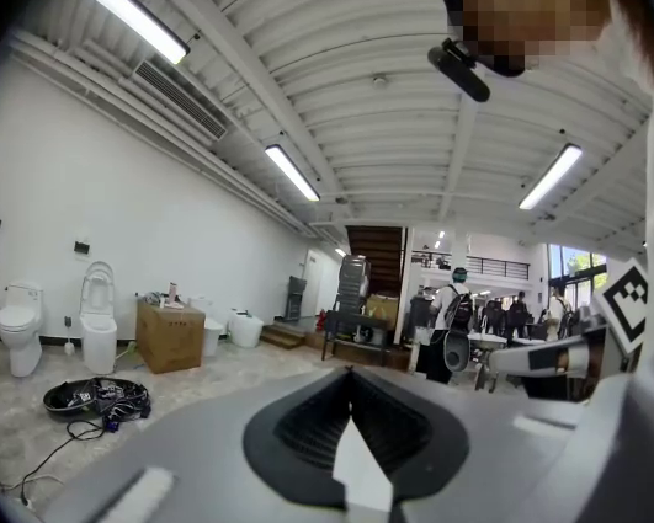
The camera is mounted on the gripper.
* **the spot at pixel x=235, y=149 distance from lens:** 2.38 metres
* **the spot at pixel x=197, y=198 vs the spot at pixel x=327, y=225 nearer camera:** the spot at pixel x=197, y=198
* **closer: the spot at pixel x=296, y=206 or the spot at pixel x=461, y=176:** the spot at pixel x=461, y=176
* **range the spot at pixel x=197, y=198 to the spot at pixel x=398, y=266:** 4.21 metres
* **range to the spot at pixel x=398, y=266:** 4.31 metres
